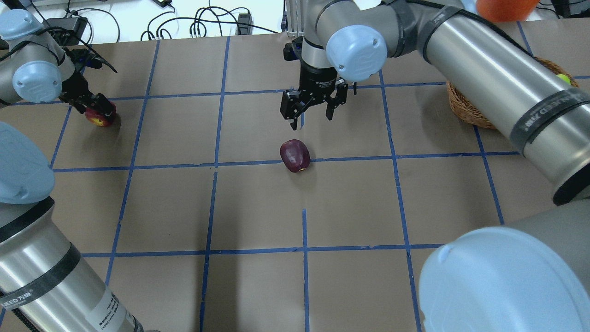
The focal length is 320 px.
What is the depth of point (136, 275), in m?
0.780
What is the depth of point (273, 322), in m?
0.721
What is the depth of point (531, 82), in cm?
32.7
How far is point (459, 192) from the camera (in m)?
0.829
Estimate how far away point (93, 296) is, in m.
0.422
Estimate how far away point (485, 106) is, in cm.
36.8
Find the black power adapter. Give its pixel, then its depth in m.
(242, 29), 1.169 m
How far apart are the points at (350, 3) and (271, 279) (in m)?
0.600
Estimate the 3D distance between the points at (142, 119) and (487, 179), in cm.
98.7
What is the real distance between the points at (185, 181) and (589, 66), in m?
1.219
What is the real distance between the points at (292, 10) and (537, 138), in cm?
83.5
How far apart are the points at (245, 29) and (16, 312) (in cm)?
104.6
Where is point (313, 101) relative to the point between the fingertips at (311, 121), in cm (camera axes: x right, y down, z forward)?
0.0, -3.1, -7.9
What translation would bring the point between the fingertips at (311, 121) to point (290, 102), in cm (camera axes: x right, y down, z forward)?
-4.7, -2.7, -9.5
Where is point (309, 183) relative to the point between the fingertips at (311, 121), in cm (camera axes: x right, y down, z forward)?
0.0, 15.1, 10.2
